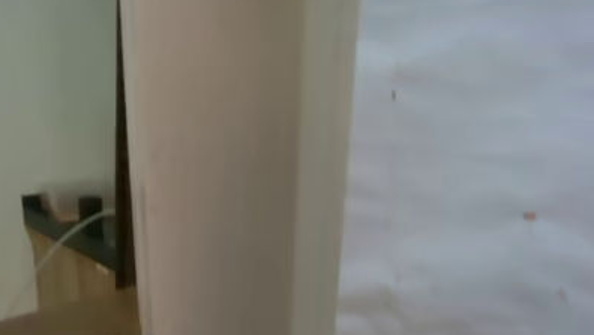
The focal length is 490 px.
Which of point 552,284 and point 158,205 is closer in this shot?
point 158,205

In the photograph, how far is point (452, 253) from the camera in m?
0.547

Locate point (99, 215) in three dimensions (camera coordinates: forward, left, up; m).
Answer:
(1.312, 0.553, -0.133)

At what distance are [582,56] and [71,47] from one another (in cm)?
149.6

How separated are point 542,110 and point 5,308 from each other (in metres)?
1.619

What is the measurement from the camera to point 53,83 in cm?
152.1

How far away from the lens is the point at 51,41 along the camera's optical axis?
1.505 meters

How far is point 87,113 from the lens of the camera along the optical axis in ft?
5.329

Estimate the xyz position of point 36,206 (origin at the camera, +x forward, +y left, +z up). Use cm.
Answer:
(150.0, 84.8, -12.4)

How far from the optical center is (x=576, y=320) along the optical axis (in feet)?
1.545

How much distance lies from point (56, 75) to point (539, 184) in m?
1.475

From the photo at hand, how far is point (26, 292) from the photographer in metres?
1.517

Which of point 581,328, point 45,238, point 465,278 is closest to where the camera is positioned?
point 581,328

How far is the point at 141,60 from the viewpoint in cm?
5.3

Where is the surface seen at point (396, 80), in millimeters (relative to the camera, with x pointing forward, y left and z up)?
(587, -110, 97)

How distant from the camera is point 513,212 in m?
0.507

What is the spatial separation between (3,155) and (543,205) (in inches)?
58.33

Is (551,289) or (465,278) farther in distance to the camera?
(465,278)

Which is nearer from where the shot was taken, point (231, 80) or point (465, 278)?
point (231, 80)

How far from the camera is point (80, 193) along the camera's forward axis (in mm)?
1529

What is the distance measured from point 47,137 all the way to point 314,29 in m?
1.688

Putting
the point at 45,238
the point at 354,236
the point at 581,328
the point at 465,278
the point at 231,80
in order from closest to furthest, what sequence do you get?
the point at 231,80 → the point at 581,328 → the point at 465,278 → the point at 354,236 → the point at 45,238

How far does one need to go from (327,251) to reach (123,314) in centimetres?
82.1
